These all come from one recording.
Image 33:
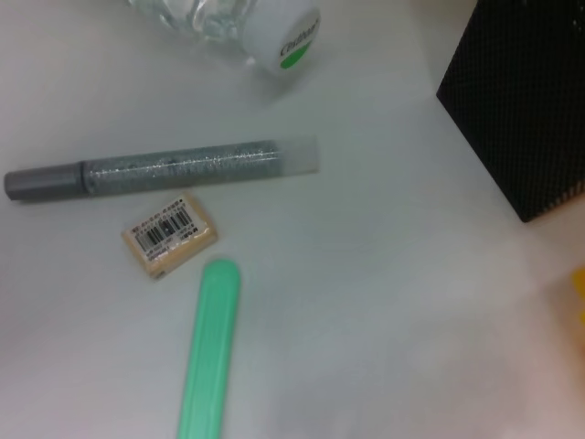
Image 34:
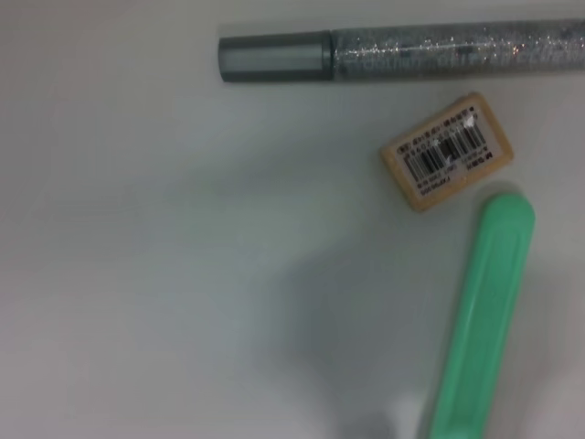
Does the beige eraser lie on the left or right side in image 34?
Right.
